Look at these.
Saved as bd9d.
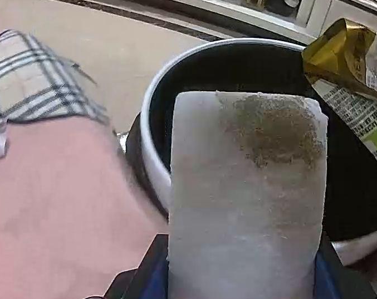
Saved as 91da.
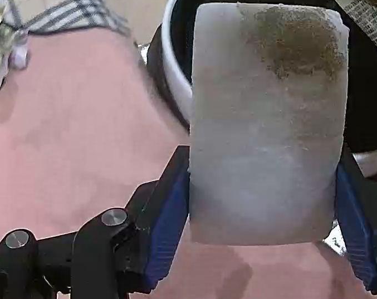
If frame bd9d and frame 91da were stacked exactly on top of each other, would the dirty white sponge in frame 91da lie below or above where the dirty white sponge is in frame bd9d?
Above.
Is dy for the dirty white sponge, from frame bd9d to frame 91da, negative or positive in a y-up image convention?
Positive.
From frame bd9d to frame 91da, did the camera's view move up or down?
Down.
